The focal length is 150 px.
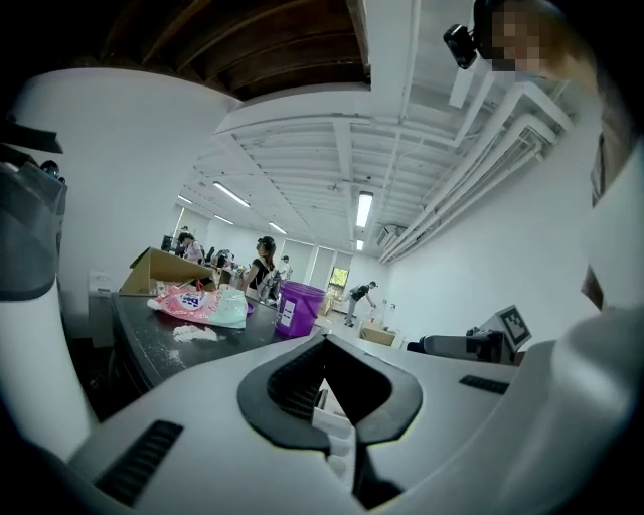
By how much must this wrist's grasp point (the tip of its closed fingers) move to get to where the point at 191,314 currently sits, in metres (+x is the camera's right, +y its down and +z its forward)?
(-0.335, 0.081, 0.197)

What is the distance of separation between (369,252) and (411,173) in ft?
9.930

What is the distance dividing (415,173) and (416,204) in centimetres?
72.3

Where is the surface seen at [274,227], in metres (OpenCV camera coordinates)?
(-1.377, -0.982, 4.304)

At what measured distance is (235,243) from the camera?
13.116 feet

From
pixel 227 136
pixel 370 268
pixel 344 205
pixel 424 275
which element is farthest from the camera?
pixel 370 268

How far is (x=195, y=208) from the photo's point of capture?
11.621ft

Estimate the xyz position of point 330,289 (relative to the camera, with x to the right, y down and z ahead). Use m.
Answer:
(0.262, 0.791, 4.257)

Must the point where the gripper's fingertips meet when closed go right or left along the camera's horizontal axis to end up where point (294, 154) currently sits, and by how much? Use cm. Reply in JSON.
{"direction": "left", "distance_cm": 39.7}

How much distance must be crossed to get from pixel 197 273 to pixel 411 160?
2.344 meters

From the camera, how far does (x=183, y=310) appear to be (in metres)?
0.300

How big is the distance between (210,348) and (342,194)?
2.857m

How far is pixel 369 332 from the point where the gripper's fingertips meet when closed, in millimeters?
2846

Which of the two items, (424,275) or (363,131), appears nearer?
(363,131)

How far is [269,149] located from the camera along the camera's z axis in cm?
189.3

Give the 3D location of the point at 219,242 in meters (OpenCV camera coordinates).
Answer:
(-2.934, -0.535, 3.937)

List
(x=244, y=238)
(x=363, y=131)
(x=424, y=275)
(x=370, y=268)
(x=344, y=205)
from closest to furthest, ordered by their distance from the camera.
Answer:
1. (x=363, y=131)
2. (x=424, y=275)
3. (x=344, y=205)
4. (x=244, y=238)
5. (x=370, y=268)

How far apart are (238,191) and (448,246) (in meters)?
4.467

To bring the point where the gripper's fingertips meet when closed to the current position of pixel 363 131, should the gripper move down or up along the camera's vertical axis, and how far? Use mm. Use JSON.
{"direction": "up", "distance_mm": 1444}

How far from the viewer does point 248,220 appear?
4.064 meters

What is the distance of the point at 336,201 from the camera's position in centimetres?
296.2

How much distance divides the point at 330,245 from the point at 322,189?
1.952 m

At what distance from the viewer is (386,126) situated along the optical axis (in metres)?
0.897

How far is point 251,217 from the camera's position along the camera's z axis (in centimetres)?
412.4

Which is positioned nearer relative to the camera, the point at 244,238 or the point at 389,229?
the point at 389,229

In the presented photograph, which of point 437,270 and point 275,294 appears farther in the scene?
point 437,270

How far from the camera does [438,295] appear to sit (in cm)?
182.3
